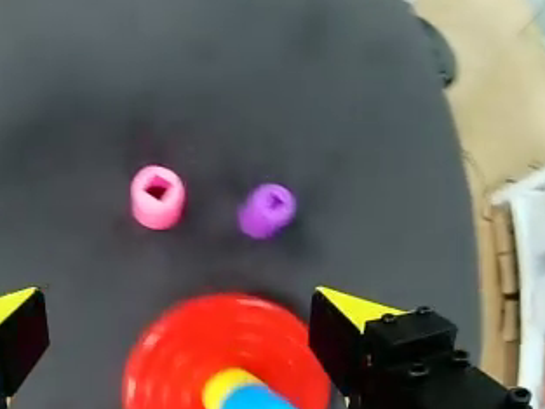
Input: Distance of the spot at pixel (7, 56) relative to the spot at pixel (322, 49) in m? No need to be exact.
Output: 0.37 metres
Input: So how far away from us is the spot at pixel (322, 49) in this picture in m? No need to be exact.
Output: 0.42 metres
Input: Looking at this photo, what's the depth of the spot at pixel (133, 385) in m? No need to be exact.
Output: 0.25 metres
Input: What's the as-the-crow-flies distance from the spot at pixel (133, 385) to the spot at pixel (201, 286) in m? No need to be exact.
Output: 0.10 metres
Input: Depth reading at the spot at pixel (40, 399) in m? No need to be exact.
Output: 0.23 metres
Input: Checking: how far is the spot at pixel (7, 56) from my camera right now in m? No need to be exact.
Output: 0.30 metres
